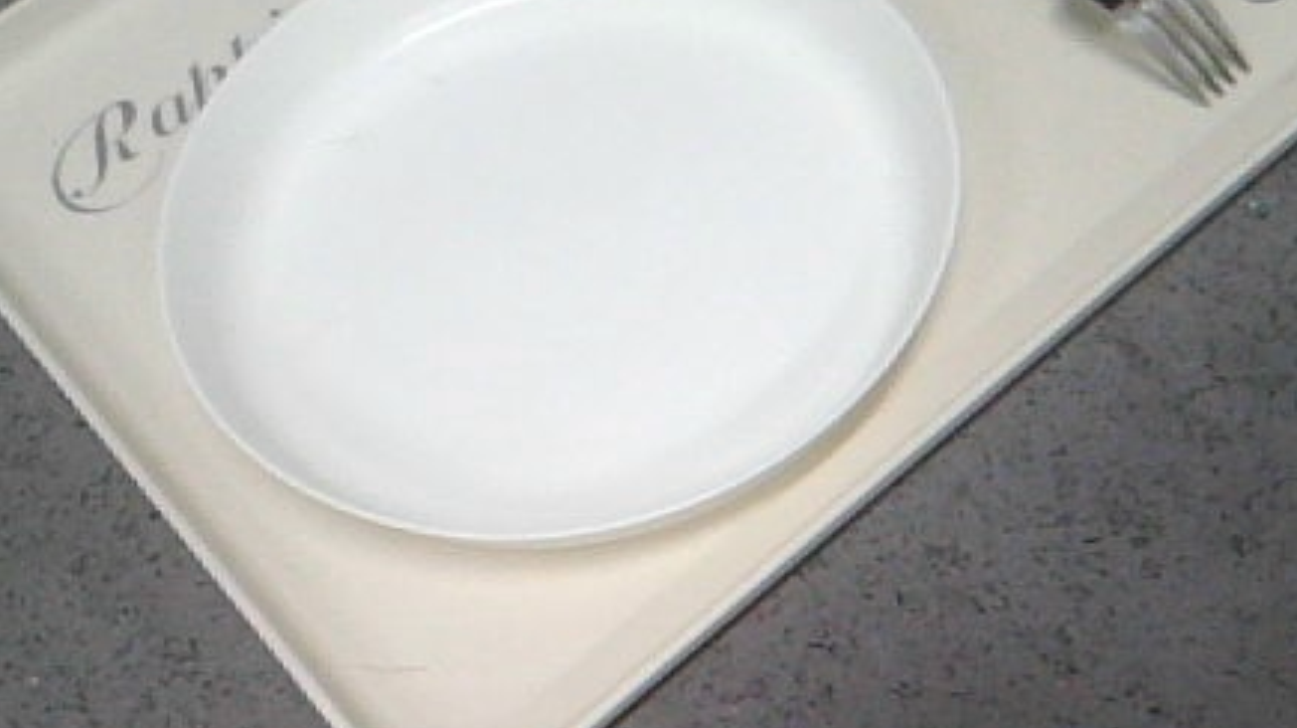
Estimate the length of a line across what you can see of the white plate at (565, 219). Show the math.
Real span ≈ 18.2 cm
Edge pixels: (162, 228), (952, 228)
Apparent span = 952 − 162 = 790 px
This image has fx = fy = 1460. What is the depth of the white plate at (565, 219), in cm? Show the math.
Distance from the camera = focal length × real span / apparent span = 1460 × 18.2 / 790 = 33.6 cm
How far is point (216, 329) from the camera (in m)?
0.335
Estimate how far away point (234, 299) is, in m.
0.344
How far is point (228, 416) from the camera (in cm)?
31.7
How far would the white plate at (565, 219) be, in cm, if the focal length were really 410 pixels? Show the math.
Distance from the camera = focal length × real span / apparent span = 410 × 18.2 / 790 = 9.4 cm
